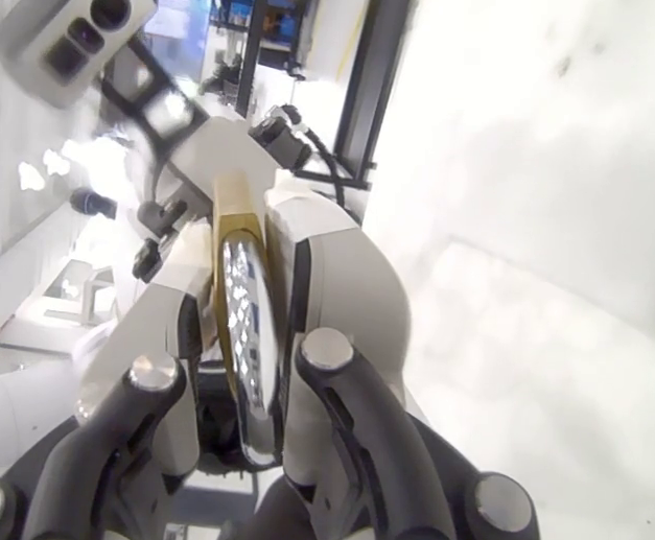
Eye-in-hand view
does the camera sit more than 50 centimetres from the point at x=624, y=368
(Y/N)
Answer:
N
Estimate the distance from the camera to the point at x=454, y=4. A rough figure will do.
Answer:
44 centimetres
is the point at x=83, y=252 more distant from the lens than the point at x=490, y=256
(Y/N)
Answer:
Y
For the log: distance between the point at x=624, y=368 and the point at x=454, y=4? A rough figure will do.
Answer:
35 centimetres
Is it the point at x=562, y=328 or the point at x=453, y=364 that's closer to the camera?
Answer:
The point at x=562, y=328
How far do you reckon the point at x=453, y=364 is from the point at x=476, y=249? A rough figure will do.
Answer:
8 centimetres
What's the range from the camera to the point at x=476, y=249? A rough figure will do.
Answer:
36 centimetres
